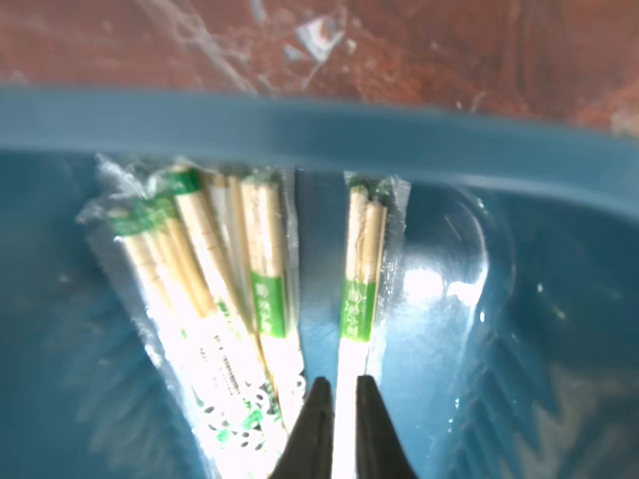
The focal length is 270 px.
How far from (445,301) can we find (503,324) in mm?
21

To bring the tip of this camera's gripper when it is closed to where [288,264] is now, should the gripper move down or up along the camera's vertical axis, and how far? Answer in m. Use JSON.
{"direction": "up", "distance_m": 0.042}

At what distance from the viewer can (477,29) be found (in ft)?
0.225

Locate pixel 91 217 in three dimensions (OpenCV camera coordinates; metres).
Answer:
(-0.075, -0.007, 0.097)

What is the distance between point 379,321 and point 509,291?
0.048 meters

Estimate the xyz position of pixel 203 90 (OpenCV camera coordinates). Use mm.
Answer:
(-37, -45, 90)

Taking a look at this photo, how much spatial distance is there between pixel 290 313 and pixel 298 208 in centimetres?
3.9

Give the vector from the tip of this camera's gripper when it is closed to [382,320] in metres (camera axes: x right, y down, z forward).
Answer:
(0.016, -0.020, 0.012)

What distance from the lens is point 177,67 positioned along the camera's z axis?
0.089m

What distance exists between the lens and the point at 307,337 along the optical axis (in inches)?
4.61

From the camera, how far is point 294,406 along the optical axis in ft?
0.399

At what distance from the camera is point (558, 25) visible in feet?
0.212

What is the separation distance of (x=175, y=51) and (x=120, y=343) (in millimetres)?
101

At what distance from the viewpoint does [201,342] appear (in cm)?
11.2

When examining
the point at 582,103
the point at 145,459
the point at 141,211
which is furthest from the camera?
the point at 145,459

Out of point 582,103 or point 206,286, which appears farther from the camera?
point 206,286

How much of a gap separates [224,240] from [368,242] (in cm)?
5.0

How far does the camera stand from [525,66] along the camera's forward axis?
0.227 ft

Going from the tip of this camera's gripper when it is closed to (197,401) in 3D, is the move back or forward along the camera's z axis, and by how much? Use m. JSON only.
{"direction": "forward", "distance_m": 0.031}

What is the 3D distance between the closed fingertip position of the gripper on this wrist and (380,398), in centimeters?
1.7

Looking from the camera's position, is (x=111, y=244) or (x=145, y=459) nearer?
(x=111, y=244)

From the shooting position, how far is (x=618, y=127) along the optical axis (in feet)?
0.229

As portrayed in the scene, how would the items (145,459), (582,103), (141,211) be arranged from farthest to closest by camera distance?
(145,459) > (141,211) > (582,103)

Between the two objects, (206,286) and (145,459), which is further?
(145,459)

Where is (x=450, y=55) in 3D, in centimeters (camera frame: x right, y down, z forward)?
(3.7, -4.8, 7.2)

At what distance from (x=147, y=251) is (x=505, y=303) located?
0.129 metres

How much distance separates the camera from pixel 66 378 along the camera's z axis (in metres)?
0.095
